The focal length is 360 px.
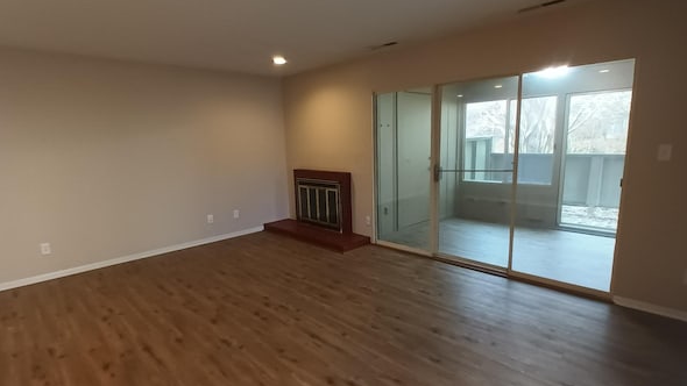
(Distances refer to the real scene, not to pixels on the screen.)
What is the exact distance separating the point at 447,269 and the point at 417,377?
1936mm

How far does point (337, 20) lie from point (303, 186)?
308 cm

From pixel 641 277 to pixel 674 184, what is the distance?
0.80m

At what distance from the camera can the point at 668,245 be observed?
2.76 m

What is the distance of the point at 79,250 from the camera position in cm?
428

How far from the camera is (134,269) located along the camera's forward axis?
431cm

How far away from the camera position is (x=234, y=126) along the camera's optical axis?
216 inches

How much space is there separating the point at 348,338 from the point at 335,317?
333mm

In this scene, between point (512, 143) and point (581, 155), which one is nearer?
point (512, 143)

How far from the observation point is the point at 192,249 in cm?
503

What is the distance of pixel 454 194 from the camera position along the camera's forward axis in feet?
15.5

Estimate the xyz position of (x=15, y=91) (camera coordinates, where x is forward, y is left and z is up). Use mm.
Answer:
(3761, 3313, 1029)

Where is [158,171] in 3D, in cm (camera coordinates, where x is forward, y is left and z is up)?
(481, 242, 28)

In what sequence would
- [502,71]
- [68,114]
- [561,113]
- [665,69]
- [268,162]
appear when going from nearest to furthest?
[665,69]
[502,71]
[68,114]
[561,113]
[268,162]

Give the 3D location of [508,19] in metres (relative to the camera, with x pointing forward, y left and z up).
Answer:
(3.26, -1.50, 1.58)

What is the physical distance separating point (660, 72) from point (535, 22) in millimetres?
1061

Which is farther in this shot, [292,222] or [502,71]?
[292,222]

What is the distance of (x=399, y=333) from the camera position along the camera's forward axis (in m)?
2.70

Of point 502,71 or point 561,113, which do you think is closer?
point 502,71

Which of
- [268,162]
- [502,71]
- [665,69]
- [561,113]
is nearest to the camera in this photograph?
[665,69]

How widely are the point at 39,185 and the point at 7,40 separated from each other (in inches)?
57.0

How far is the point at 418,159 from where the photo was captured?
459 cm

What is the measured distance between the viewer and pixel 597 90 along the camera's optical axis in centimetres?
467
